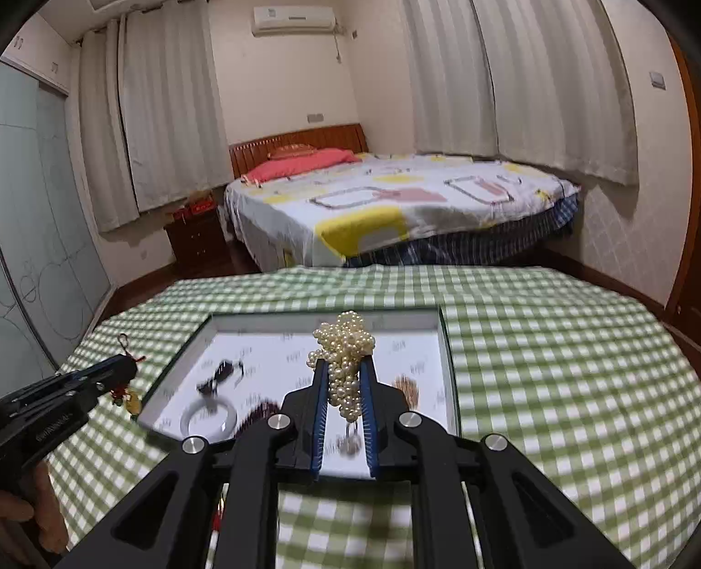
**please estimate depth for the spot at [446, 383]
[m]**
0.254 metres

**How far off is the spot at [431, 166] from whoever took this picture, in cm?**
136.5 centimetres

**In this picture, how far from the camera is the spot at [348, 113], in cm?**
259.0 centimetres

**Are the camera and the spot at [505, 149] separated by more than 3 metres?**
no

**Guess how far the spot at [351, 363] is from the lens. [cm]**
13.2 centimetres

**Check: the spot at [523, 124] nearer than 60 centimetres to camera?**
no

